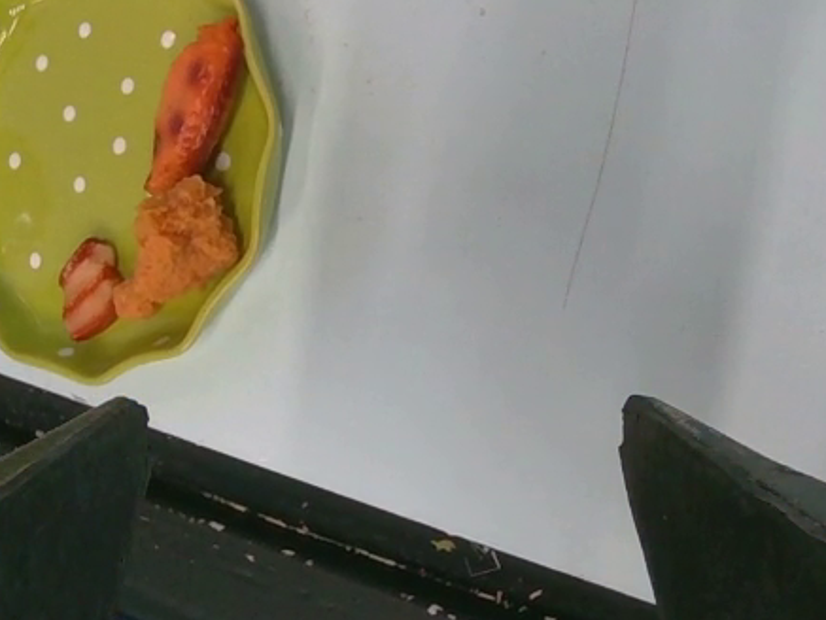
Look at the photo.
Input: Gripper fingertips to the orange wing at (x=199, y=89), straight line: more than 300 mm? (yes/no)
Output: no
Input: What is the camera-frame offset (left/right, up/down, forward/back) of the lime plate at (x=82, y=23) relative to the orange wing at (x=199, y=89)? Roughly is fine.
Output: 65 mm left / 45 mm up / 53 mm forward
